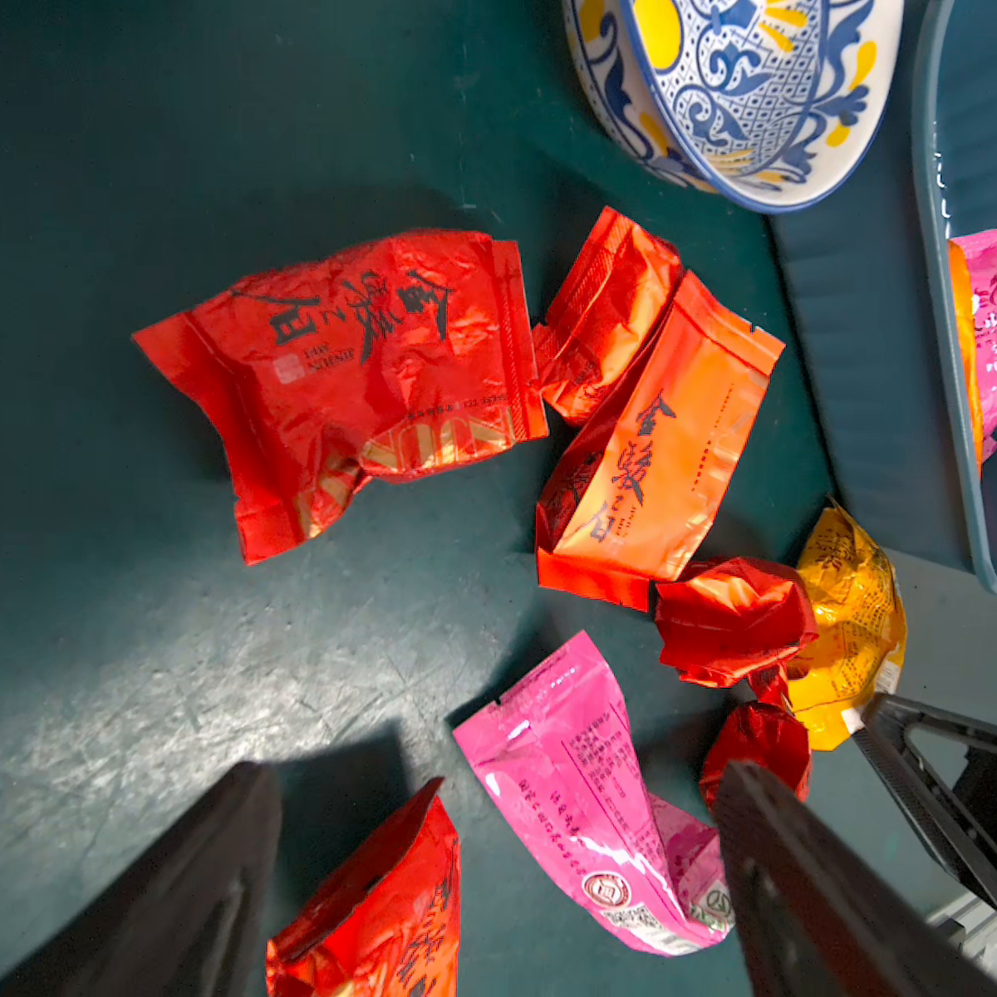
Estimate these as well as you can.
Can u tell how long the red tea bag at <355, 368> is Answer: 8.3 centimetres
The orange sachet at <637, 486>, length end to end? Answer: 10.0 centimetres
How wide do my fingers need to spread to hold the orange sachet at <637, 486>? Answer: 5.2 centimetres
